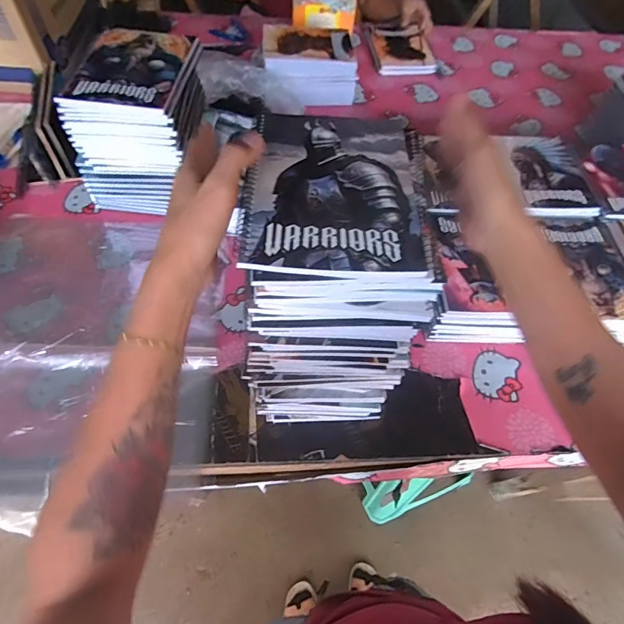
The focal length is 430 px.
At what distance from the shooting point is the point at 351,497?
1.408m

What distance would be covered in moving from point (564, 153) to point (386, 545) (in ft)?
3.905

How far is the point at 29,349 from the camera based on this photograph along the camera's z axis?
24.45 inches

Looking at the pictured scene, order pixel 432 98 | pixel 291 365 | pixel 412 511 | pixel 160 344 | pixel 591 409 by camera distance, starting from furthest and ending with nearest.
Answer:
pixel 412 511 → pixel 432 98 → pixel 291 365 → pixel 591 409 → pixel 160 344

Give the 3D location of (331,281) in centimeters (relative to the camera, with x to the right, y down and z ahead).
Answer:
(1.6, -2.5, 34.5)

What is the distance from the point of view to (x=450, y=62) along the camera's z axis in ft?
3.907

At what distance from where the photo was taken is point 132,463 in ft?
0.959

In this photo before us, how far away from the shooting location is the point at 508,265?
36.8cm

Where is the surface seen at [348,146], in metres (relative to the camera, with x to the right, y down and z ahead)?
(0.035, -0.159, 0.414)

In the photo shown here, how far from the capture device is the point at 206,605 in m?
1.241

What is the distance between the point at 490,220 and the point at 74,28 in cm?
117.3

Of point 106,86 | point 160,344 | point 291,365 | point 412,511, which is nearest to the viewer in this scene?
point 160,344

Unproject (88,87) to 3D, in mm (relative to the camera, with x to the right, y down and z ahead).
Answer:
(-314, -315, 606)

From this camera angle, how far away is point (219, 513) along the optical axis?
1354 mm

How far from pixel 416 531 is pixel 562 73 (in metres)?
1.413

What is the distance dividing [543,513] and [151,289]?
5.045 ft

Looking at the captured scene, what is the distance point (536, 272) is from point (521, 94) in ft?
3.169

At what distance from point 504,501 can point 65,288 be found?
144.0 cm

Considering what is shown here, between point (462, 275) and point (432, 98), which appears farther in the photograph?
point (432, 98)

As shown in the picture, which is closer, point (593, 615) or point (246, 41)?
point (246, 41)

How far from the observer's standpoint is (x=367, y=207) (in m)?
0.371

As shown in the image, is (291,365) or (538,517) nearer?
(291,365)

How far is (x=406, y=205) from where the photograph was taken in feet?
1.220
